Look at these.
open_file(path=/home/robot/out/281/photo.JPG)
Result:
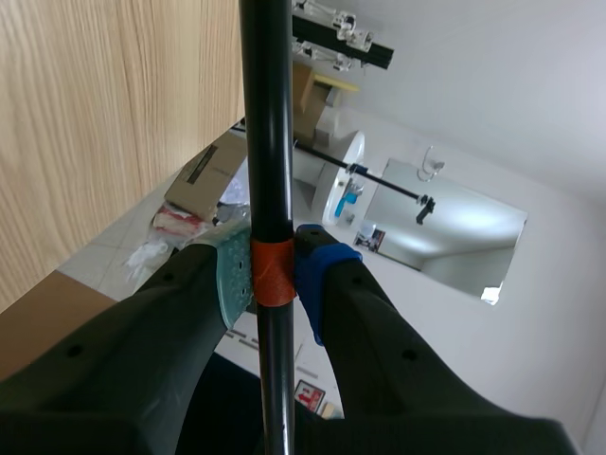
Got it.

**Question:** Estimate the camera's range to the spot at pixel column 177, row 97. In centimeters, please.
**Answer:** 29.3 cm

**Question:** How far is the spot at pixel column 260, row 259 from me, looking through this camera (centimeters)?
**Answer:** 11.6 cm

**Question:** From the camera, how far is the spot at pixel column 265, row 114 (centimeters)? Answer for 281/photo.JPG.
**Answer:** 9.7 cm

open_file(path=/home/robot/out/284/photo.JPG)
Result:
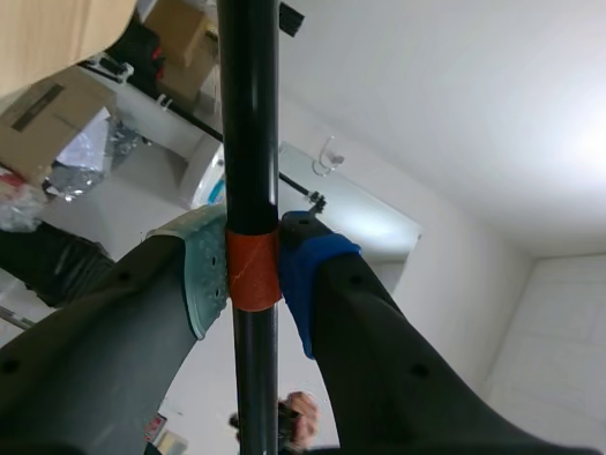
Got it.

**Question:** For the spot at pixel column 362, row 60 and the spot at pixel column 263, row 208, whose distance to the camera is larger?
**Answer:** the spot at pixel column 362, row 60

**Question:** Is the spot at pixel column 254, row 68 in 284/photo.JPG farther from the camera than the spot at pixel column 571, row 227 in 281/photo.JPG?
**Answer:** no

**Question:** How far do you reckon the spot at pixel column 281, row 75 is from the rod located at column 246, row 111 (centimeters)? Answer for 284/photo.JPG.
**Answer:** 226.0 cm

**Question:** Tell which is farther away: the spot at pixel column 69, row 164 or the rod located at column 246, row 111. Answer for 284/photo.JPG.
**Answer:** the spot at pixel column 69, row 164

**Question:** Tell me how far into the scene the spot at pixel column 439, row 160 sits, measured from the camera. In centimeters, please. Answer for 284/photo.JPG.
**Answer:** 220.8 cm

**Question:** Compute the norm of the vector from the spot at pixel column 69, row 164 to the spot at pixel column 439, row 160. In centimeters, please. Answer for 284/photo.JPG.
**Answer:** 165.0 cm

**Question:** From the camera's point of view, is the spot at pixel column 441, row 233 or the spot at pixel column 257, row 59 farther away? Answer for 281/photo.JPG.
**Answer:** the spot at pixel column 441, row 233

